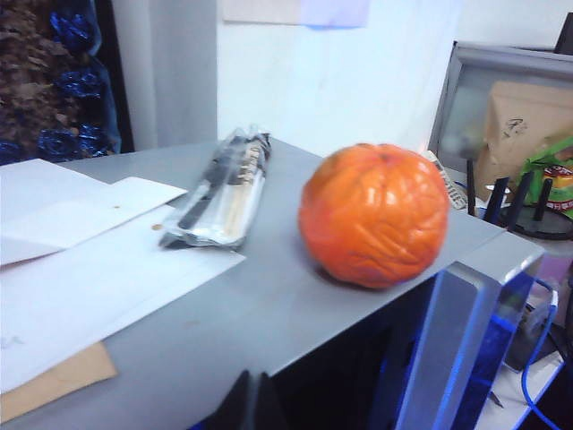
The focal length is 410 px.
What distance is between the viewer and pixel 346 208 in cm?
18.5

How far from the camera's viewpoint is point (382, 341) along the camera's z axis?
235 millimetres

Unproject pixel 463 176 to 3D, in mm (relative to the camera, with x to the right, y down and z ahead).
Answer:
(429, -101, 1035)

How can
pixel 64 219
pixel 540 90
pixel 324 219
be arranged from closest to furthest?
pixel 324 219 → pixel 64 219 → pixel 540 90

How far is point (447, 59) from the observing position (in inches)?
35.28

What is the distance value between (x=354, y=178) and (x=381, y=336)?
0.097 metres

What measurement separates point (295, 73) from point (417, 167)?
0.475 m

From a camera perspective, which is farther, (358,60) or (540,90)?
(540,90)

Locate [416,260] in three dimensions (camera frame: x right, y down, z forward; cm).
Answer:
(5.8, 2.1, 19.1)

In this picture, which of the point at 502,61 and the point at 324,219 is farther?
the point at 502,61

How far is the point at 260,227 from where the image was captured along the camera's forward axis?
26.8cm

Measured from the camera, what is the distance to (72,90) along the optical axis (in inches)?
18.89

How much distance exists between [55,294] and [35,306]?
0.034ft

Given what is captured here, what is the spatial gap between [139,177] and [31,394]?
0.686ft

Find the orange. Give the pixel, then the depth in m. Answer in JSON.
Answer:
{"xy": [373, 216], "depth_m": 0.181}

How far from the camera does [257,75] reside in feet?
1.896

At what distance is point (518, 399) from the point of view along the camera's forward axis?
0.500 metres

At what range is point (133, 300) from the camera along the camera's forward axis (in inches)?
7.43

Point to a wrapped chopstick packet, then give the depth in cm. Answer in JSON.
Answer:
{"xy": [223, 183], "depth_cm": 30.6}

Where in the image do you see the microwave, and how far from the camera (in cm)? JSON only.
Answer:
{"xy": [295, 305], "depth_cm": 19.9}
